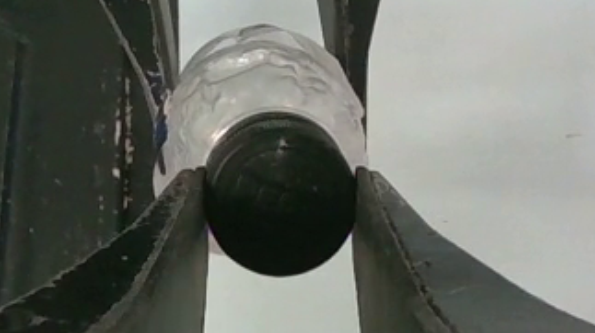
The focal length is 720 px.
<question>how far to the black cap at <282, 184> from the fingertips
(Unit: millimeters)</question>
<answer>About 9mm.</answer>
